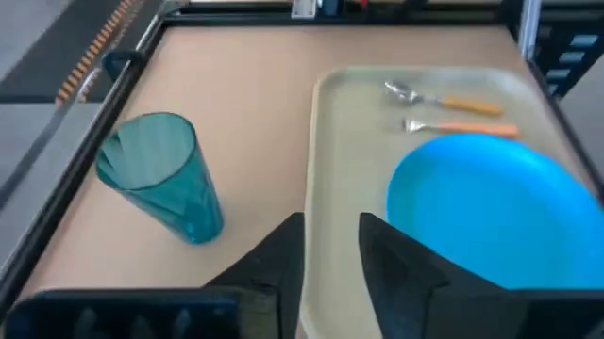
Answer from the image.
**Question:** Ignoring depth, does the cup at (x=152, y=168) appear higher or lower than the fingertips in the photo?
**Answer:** The cup at (x=152, y=168) is higher in the photo.

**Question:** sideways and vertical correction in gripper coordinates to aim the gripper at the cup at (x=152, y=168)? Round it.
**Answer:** Go 18 cm left and 5 cm down.

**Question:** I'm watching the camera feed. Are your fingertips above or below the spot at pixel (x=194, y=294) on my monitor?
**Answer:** The fingertips appear above the spot at pixel (x=194, y=294) in the picture.

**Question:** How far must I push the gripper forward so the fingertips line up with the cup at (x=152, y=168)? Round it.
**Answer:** Something like 21 cm.

